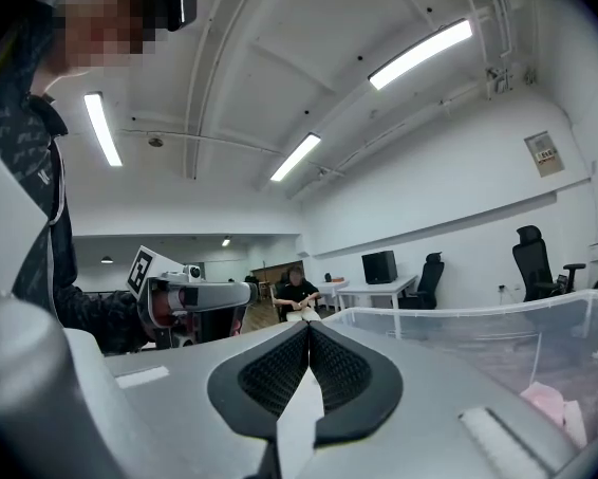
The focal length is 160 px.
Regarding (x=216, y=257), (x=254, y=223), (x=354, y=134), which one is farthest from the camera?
(x=216, y=257)

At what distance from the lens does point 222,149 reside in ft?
8.709

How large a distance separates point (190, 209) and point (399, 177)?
4.092m

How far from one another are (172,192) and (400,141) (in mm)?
4527

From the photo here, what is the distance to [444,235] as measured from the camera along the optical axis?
189.0cm

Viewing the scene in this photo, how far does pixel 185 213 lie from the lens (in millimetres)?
2936

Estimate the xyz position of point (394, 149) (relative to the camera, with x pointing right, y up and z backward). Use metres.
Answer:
(1.695, 1.629, -2.362)

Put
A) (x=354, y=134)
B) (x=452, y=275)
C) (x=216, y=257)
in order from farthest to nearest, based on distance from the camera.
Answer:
(x=216, y=257) → (x=354, y=134) → (x=452, y=275)

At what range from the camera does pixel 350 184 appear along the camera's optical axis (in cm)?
324.9

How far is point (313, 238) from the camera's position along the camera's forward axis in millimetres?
4374

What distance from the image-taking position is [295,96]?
184.5cm

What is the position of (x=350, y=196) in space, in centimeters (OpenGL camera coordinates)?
(110.1, 94.2, -327.7)

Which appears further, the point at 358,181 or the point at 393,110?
the point at 358,181

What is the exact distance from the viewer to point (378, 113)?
197.7 cm

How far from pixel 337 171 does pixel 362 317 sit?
10.810 ft

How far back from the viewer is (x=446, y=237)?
6.107ft

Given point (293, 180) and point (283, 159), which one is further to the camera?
point (293, 180)

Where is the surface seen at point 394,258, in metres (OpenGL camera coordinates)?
(1.601, -0.320, -2.402)

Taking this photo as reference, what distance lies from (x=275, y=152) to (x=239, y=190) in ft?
5.547

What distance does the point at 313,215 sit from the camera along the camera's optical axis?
432.0 cm

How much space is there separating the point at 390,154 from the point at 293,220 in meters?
2.867

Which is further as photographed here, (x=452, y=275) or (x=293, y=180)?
(x=293, y=180)

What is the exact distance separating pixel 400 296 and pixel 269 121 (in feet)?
12.359
